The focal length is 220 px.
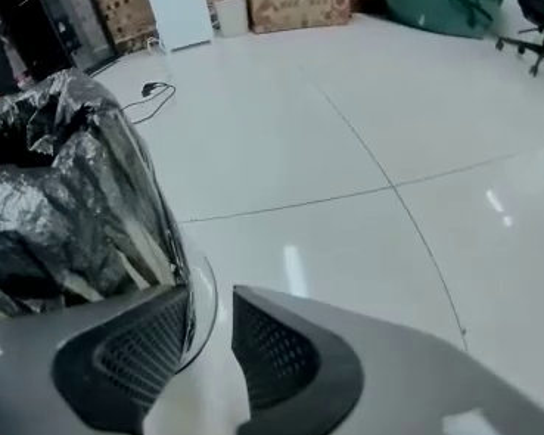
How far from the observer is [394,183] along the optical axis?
437mm

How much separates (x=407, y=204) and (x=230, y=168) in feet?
1.18

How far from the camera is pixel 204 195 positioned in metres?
0.43

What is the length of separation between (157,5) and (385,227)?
140.5 cm

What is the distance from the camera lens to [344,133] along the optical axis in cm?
52.0

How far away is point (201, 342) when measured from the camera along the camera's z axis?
29.3cm

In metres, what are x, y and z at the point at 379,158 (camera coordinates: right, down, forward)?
(0.239, -0.120, 0.474)

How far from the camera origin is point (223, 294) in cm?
33.2

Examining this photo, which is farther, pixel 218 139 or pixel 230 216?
pixel 218 139

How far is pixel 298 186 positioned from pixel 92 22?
172.4 centimetres

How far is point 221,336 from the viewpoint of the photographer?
0.30 meters

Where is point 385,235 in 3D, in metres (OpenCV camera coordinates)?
(0.193, 0.033, 0.381)

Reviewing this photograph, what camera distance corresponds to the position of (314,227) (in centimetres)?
39.1

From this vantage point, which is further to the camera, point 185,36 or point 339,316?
point 185,36

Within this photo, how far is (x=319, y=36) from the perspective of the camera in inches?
37.73

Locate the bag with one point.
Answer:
[30,199]

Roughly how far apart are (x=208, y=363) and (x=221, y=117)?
57.5cm

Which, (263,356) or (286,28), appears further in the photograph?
(286,28)
